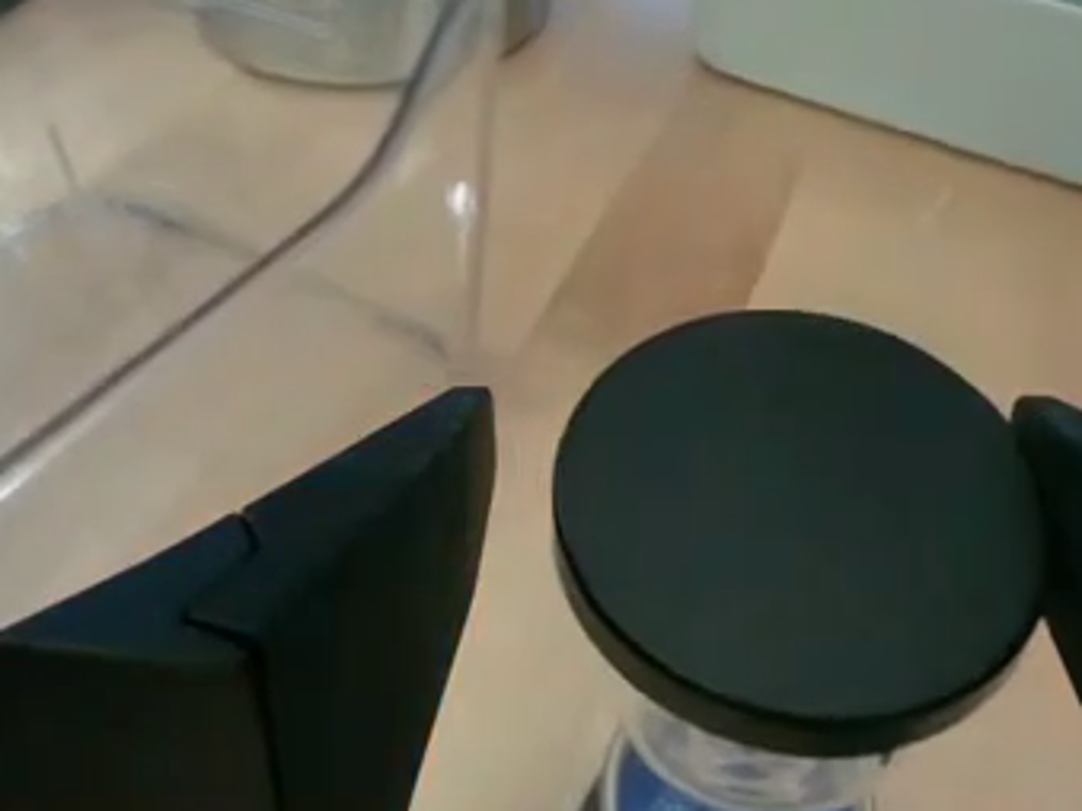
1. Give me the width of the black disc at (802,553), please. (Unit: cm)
4.3 cm
